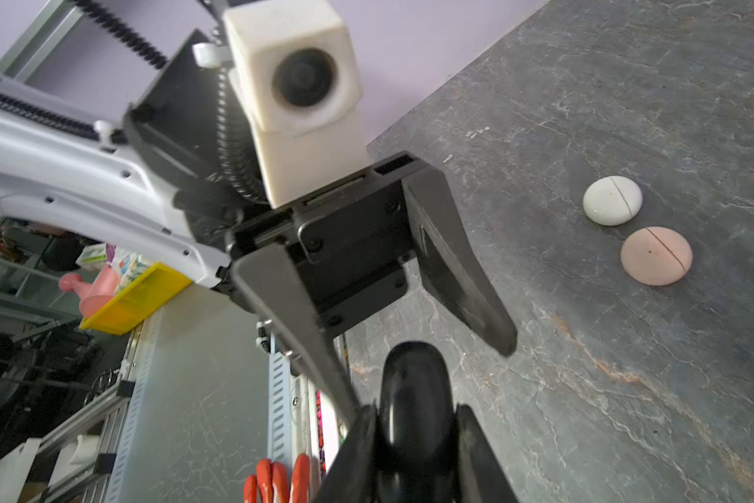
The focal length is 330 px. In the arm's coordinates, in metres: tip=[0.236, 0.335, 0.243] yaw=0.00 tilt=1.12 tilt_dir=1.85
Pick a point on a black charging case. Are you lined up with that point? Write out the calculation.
Black charging case: at (413, 396)
Going straight down, the gripper lands at: (409, 424)
Error right in the picture ≈ 0.010 m
Error up in the picture ≈ 0.005 m
Picture right, in the arm's axes = (cos(yaw), sin(yaw)) = (cos(0.00), sin(0.00)) = (1.000, 0.000)
Picture up, in the arm's axes = (-sin(yaw), cos(yaw)) = (0.000, 1.000)
Move = error right × picture right + error up × picture up = 0.010 × (1.000, 0.000) + 0.005 × (0.000, 1.000) = (0.010, 0.005) m
New position = tip + move = (0.236, 0.335) + (0.010, 0.005) = (0.246, 0.340) m
Distance to move = √(0.010² + 0.005²) = 0.011 m
Lined up (within 0.02 m)? 0.011 < 0.02, so yes
